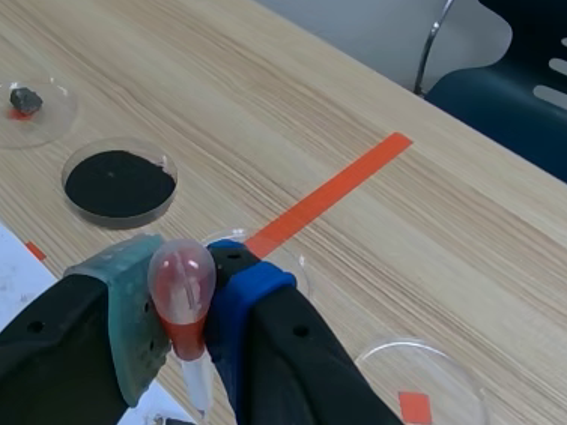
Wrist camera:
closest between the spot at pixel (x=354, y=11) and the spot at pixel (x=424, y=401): The spot at pixel (x=424, y=401)
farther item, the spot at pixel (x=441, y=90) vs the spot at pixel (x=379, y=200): The spot at pixel (x=441, y=90)
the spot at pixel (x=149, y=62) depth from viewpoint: 0.570 meters
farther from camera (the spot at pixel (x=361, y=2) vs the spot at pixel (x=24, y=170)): The spot at pixel (x=361, y=2)
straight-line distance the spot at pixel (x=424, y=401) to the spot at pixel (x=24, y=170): 0.343 meters
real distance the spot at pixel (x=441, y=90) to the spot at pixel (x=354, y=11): 0.242 meters
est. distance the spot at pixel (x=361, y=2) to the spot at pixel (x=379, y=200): 0.789 meters
